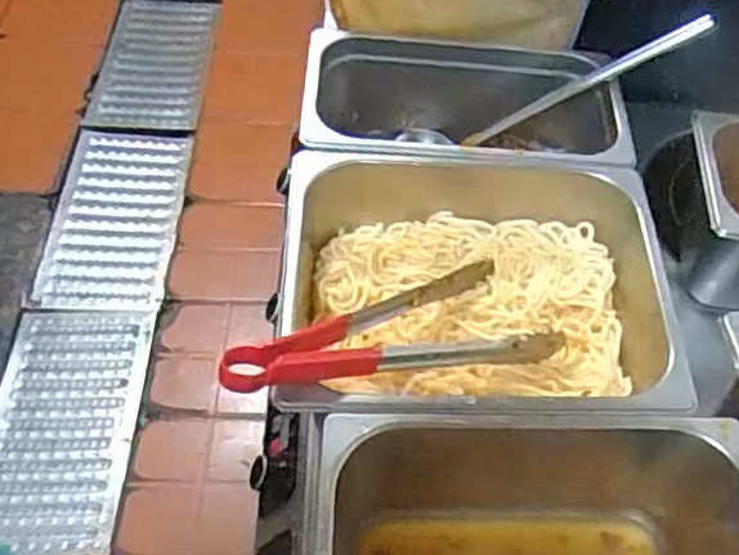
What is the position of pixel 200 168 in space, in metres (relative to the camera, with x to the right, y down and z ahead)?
(-0.465, -0.301, 2.303)

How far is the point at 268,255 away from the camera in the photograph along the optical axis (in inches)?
82.72

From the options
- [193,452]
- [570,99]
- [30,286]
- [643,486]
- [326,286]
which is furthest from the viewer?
[30,286]

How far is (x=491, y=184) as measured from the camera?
769mm

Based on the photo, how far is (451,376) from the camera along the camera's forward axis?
66.2 centimetres

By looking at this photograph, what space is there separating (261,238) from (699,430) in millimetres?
1676

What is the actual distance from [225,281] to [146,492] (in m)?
0.60

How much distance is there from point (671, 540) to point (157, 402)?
4.476 feet

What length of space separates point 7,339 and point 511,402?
1.64 metres

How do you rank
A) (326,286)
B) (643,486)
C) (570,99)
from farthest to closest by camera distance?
(570,99), (326,286), (643,486)

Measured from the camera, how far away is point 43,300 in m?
2.03

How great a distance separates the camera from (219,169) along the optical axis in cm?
230.8

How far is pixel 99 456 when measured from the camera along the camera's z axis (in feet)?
5.62

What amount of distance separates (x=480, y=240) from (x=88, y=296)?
151.0cm

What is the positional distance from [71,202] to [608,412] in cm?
188.5

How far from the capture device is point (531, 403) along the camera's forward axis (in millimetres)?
579

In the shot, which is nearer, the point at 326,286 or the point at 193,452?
the point at 326,286

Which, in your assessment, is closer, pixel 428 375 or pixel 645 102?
pixel 428 375

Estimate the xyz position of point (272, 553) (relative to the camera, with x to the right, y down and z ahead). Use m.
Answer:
(-0.083, 0.240, 0.682)

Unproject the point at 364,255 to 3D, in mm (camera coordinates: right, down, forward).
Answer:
(-2, -20, 761)

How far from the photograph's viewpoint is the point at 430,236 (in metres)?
0.77

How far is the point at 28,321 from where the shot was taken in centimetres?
196.4

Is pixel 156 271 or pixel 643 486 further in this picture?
pixel 156 271
